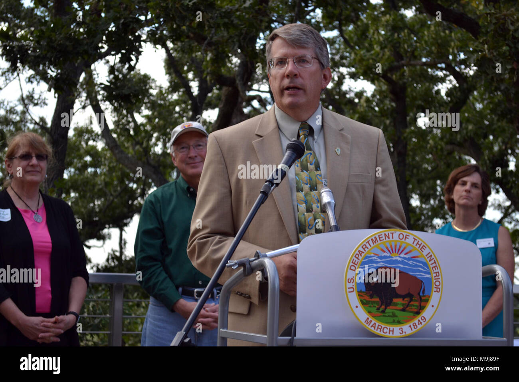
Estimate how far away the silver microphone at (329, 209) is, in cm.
186.0
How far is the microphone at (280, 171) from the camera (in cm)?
194.2
